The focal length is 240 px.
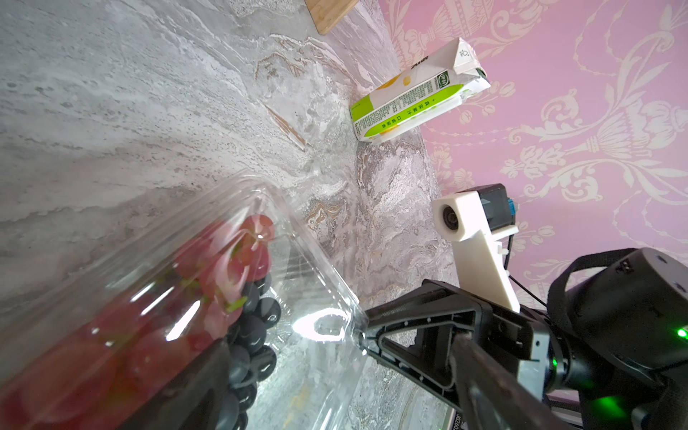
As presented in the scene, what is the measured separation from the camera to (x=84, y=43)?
0.443ft

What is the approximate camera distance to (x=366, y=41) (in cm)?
37.5

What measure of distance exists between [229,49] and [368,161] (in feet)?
0.609

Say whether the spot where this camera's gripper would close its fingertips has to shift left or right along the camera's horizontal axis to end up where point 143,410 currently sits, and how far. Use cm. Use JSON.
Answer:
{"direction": "left", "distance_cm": 5.1}

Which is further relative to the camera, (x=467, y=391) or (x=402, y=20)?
(x=402, y=20)

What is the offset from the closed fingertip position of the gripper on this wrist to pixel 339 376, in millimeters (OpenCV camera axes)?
(-1, 89, 123)

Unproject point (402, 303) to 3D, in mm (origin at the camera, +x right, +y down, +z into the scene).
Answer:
(46, 64, 179)

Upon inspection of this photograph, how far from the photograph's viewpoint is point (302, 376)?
192mm

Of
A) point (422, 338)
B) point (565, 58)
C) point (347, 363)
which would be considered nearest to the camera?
point (422, 338)

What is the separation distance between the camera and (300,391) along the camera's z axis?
0.189 m

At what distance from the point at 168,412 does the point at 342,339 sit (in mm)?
184

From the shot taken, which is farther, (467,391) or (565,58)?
(565,58)

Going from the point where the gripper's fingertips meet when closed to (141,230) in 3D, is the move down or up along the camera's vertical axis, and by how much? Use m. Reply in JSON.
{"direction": "up", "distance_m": 0.040}

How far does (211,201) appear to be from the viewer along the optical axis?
0.552ft

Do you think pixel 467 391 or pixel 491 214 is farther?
pixel 491 214

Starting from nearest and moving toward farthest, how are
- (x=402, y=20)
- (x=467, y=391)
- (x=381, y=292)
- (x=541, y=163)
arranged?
1. (x=467, y=391)
2. (x=381, y=292)
3. (x=541, y=163)
4. (x=402, y=20)

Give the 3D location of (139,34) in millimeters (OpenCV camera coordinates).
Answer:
(-130, -107, 155)

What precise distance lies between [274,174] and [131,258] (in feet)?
0.362

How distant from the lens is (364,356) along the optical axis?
0.804 ft

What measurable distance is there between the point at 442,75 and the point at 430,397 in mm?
362

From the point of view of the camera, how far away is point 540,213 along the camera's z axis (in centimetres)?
46.3

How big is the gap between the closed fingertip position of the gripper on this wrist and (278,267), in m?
0.113

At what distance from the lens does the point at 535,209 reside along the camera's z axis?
1.527 ft

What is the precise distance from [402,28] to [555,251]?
515 millimetres

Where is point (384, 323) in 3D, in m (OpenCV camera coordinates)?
(0.029, 0.070, 0.161)

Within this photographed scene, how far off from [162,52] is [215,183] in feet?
0.290

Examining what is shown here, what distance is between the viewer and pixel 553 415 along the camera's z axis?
0.060m
